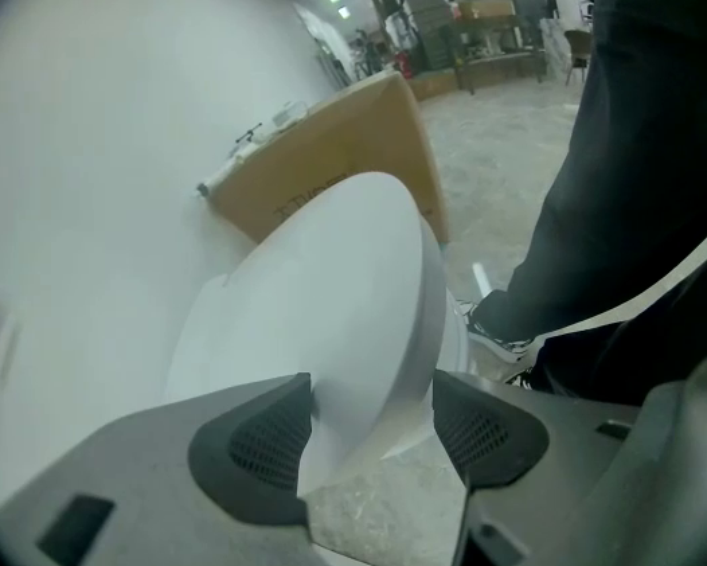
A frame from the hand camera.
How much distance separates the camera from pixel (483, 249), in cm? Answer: 71.3 cm.
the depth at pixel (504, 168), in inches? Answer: 33.4 in.
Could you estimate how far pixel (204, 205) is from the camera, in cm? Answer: 69.6 cm.
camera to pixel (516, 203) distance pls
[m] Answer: 0.721 m.
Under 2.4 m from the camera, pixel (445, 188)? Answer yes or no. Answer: Yes.
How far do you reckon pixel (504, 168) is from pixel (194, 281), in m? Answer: 1.544 m.
